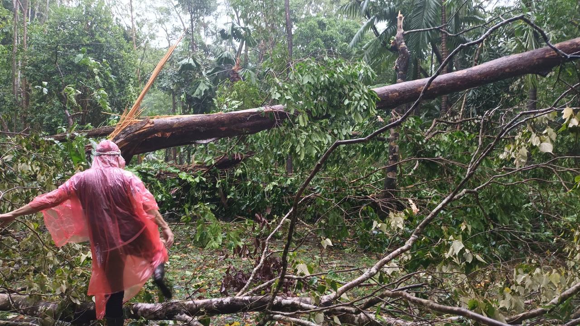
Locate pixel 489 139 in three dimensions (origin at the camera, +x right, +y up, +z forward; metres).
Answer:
(2.44, 0.29, 4.61)

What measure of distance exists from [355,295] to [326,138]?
2.14 m

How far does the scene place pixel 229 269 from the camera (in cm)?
305

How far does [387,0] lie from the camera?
11805 millimetres

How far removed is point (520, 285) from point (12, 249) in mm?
3246

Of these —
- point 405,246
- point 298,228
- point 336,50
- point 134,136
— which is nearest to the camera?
point 405,246

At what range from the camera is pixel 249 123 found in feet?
15.8

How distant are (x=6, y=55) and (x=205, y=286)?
11603 millimetres

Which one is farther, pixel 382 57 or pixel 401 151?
pixel 382 57

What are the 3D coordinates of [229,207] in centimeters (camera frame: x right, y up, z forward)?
(-98, -72, 609)

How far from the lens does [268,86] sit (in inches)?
399

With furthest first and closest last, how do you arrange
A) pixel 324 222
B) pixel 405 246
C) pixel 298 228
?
1. pixel 298 228
2. pixel 324 222
3. pixel 405 246

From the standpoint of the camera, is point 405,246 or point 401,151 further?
point 401,151

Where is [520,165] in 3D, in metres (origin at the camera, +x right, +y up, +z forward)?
(1.55, -0.02, 2.53)

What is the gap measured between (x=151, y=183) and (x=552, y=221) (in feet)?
16.8

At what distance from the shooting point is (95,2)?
38.0 feet

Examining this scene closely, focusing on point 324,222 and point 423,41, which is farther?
point 423,41

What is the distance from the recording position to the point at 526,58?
464cm

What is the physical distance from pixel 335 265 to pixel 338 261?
512 millimetres

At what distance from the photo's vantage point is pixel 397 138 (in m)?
4.50

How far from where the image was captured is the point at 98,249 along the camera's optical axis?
2242 millimetres

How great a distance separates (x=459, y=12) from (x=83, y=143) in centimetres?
1074

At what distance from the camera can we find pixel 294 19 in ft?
57.8
